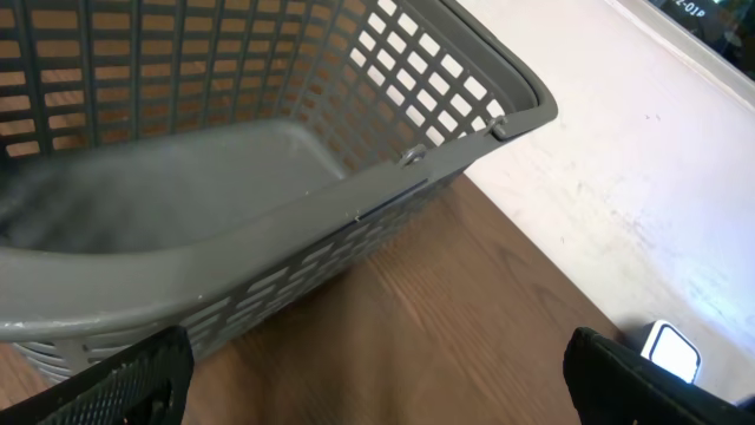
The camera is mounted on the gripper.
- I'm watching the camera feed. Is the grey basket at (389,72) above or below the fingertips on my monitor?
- above
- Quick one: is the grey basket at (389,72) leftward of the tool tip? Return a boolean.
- false
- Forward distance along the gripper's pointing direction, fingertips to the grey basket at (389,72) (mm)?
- 390 mm
